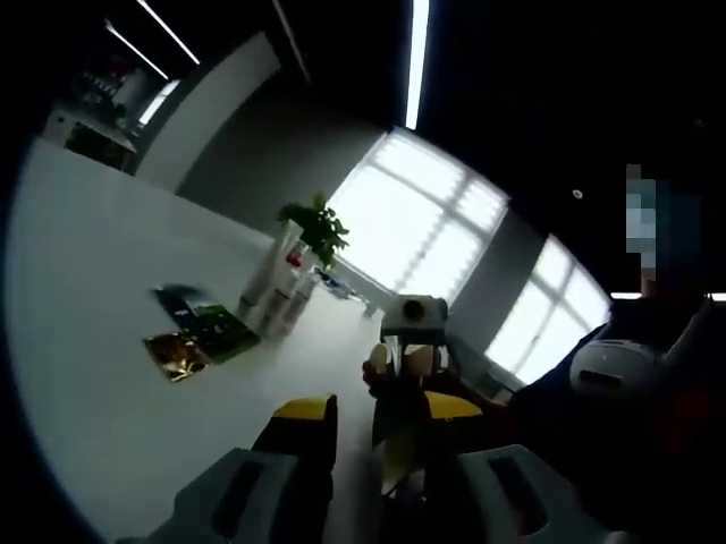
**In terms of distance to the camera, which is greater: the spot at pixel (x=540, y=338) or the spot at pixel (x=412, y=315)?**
The spot at pixel (x=540, y=338)

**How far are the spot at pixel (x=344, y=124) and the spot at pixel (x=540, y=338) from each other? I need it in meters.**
Around 3.48 meters

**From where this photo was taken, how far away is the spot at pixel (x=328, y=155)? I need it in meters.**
Around 2.36 meters

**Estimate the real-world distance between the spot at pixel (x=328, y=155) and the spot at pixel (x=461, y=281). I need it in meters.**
Around 2.00 meters

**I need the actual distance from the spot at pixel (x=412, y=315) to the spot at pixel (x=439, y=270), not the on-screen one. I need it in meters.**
Around 2.26 meters

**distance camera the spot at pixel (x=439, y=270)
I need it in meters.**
Around 2.45 meters

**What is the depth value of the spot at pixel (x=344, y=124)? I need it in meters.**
Around 2.37 meters

